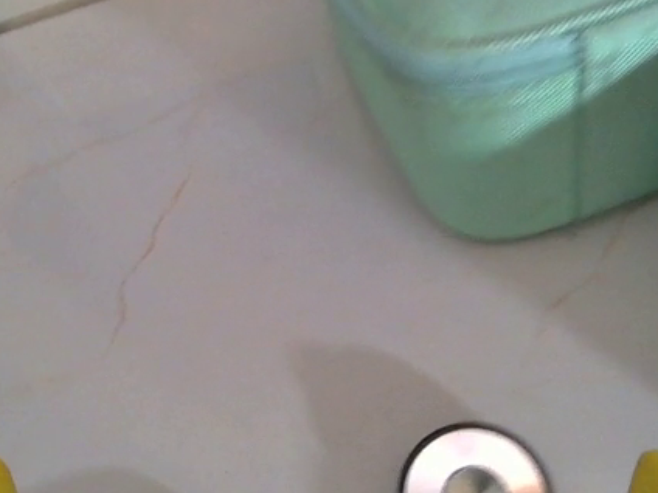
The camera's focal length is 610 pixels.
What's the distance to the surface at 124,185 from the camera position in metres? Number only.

0.334

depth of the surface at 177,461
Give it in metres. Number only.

0.228

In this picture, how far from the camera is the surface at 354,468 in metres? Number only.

0.207

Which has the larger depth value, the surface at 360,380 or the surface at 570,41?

surface at 360,380

